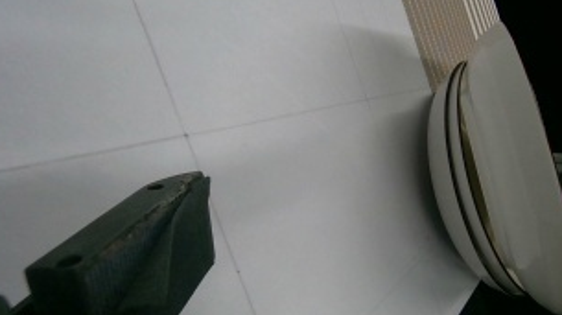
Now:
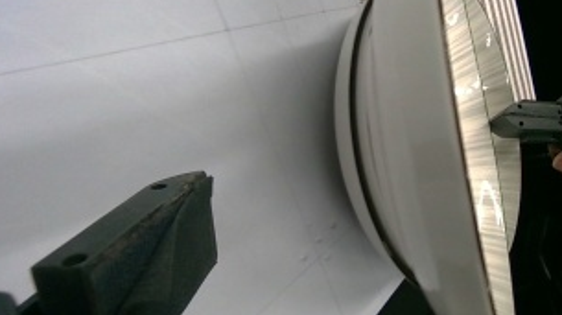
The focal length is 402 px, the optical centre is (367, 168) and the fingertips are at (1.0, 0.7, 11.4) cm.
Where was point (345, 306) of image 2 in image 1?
[440, 300]
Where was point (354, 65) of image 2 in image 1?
[447, 118]
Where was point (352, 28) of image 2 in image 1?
[441, 96]
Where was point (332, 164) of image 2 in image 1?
[423, 195]
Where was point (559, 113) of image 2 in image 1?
out of view
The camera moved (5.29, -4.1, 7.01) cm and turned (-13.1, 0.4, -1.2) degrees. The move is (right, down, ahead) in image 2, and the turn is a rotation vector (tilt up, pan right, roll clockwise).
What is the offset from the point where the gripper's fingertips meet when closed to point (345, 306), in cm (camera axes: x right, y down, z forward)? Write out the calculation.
Match in image 1: (440, 300)
Lens distortion: small
Corrected for the turn = (440, 300) rotated by (13.1, -0.4, 1.2) degrees = (432, 205)
Shift in y = 205 - 306 = -101 px
Pixels from centre = 205 - 168 = 37 px
Depth = (focal length · move down - pixels from centre · move ahead) / shift = (402 · (-4.1) - 37 · 7.01) / (-101) = (-1648.2 - 259.37) / (-101) = -1907.57 / (-101) = 18.9 cm
Right of the camera = (x - centre x) · depth / focal length = (345 - 367) · 18.9 / 402 = -1.0 cm
Down from the camera = (y - centre y) · depth / focal length = (306 - 168) · 18.9 / 402 = 6.5 cm
Offset = (right, down, depth) - fingertips = (-1.0, 6.5, 18.9) - (1.0, 0.7, 11.4) = (-2.0, 5.8, 7.5) cm
Is that point where the fingertips would close? no
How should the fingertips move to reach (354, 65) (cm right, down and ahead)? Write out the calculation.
Match in image 1: (447, 118)
Lens distortion: small
Corrected for the turn = (447, 118) rotated by (13.1, -0.4, 1.2) degrees = (451, 22)
Shift in x = 451 - 354 = 97 px
Pixels from centre = 451 - 367 = 84 px
Depth = (focal length · move right - pixels from centre · move ahead) / shift = (402 · 5.29 - 84 · 7.01) / 97 = (2126.58 - 588.84) / 97 = 1537.74 / 97 = 15.9 cm
Right of the camera = (x - centre x) · depth / focal length = (354 - 367) · 15.9 / 402 = -0.5 cm
Down from the camera = (y - centre y) · depth / focal length = (65 - 168) · 15.9 / 402 = -4.1 cm
Offset = (right, down, depth) - fingertips = (-0.5, -4.1, 15.9) - (1.0, 0.7, 11.4) = (-1.5, -4.8, 4.5) cm
Is that point where the fingertips would close? no
